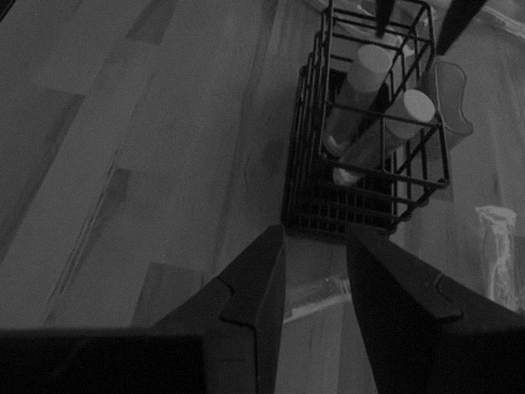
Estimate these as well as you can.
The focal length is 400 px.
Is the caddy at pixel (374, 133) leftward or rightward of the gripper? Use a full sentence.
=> In this image, the caddy at pixel (374, 133) sits on the gripper's right.
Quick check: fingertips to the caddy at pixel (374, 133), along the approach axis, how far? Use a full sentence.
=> The along-axis distance from the fingertips to the caddy at pixel (374, 133) works out to 14.4 centimeters.
